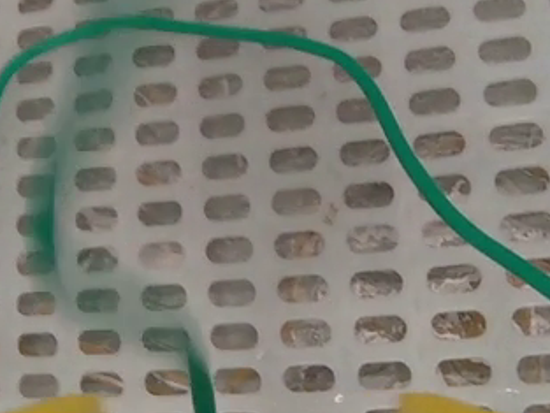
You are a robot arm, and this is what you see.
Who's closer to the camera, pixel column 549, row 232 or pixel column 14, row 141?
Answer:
pixel column 549, row 232
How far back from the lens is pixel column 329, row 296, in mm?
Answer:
149
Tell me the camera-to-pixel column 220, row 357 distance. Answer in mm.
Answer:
152
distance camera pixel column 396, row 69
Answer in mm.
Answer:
152
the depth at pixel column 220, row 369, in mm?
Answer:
152
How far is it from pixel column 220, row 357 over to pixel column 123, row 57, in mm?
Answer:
74
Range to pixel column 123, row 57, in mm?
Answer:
164
